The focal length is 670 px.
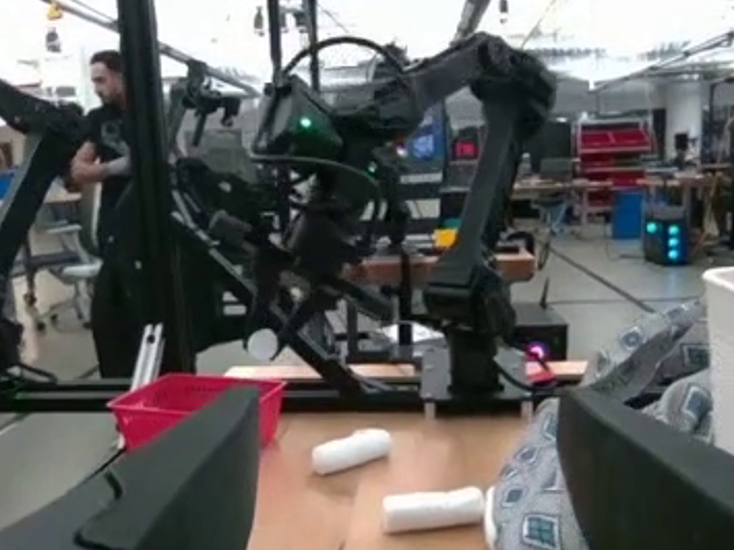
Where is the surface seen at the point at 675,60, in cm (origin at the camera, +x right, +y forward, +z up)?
(240.2, 532.8, 166.7)

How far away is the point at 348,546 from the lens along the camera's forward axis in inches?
19.28

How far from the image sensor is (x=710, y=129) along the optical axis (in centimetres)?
535.8

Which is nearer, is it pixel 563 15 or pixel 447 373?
pixel 447 373

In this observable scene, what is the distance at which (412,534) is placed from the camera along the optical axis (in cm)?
50.2

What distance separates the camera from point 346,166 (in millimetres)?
593

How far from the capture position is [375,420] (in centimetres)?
74.1

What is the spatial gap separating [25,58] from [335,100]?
511.9 centimetres

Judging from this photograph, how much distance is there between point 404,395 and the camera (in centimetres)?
76.5

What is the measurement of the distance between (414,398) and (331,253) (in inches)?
9.14

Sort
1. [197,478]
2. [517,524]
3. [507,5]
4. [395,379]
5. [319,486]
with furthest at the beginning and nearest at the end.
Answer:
[507,5] > [395,379] > [319,486] > [517,524] > [197,478]

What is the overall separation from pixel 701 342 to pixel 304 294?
1.236ft

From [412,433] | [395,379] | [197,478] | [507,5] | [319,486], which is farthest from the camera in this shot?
[507,5]

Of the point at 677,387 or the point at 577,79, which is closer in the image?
the point at 677,387

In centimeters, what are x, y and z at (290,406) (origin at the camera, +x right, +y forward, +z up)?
(-9.1, 78.4, -15.5)

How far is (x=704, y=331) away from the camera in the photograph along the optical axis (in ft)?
1.253

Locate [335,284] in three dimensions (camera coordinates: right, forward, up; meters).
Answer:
(-0.030, 0.649, -0.009)

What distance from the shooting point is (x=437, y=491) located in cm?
56.9

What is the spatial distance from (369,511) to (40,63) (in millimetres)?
5238

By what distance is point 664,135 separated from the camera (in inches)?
216.43

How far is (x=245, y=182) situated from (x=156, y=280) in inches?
77.73

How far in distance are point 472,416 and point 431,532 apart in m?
0.250

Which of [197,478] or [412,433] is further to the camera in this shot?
[412,433]
